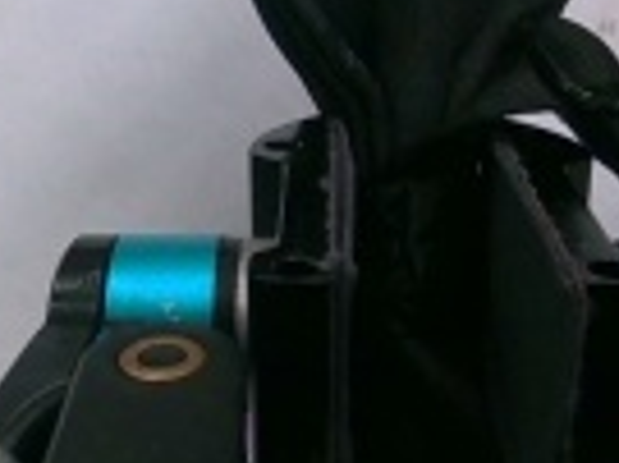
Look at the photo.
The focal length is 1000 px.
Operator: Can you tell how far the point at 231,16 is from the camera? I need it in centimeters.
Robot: 16.6 cm
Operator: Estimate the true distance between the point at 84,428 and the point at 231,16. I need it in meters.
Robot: 0.112 m
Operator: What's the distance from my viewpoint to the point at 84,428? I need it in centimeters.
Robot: 6.6 cm
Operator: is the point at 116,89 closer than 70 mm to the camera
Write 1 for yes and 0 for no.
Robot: 0
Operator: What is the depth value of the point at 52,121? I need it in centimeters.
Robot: 16.2 cm
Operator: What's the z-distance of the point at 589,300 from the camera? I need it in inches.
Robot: 2.9 in
